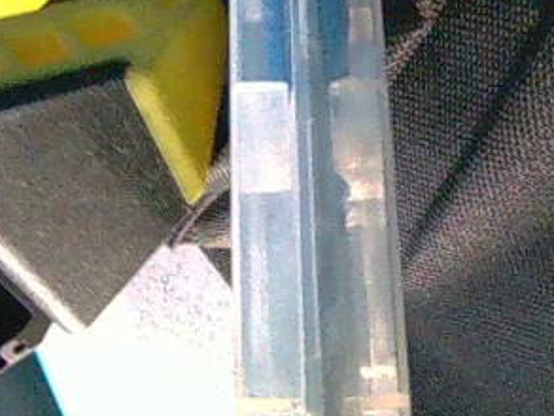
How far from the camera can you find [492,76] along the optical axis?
0.112 metres

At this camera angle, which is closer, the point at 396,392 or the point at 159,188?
the point at 396,392

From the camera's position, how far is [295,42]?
85 millimetres

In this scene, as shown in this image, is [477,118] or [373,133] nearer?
[373,133]

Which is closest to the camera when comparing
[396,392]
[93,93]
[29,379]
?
[396,392]

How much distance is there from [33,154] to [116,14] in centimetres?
3.1

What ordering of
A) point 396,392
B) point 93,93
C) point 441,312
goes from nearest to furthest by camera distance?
1. point 396,392
2. point 93,93
3. point 441,312

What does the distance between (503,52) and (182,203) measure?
0.065m

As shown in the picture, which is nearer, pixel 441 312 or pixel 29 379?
pixel 441 312

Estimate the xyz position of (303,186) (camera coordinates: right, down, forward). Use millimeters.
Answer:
(3, -2, 80)

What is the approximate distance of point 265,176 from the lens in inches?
3.19

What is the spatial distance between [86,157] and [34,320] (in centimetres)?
4.4

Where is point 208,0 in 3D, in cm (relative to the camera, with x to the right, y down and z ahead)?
(-1.3, -3.9, 14.1)

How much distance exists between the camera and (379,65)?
8.5 cm

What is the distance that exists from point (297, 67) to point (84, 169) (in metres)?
0.053

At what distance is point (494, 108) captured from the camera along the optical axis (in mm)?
113

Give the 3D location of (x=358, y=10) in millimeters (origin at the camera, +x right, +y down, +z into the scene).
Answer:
(10, -23, 87)

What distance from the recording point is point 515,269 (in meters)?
0.127

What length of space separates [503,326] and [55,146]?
8.5cm

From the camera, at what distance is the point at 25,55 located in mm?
121

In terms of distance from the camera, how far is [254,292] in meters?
0.077

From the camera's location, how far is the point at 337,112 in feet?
0.272
